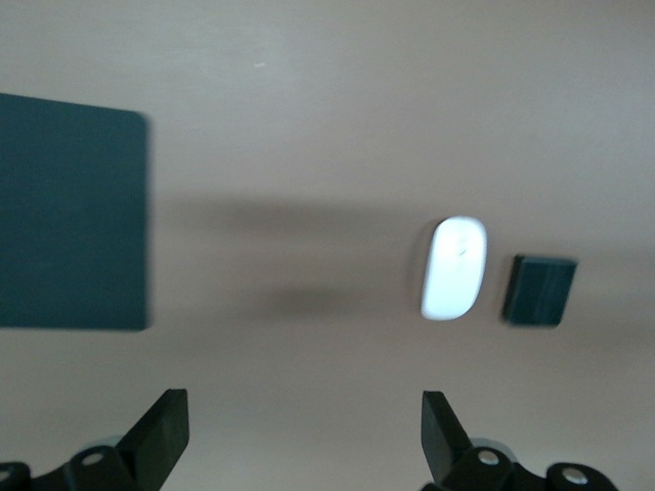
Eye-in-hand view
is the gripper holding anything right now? No, the jaws are open with nothing between them.
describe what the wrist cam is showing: A pale tabletop seen from above with a white mouse, a small dark block-like item to its right, a dark teal flat panel at the left edge, and two black gripper fingers at the bottom.
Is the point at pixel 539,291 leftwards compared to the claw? No.
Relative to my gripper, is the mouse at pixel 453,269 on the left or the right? Right.
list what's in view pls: A white mouse, a small dark rectangular item, a dark teal flat panel, and two black gripper fingers on or above a pale surface.
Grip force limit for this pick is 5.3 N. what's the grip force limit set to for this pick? 5.3 N
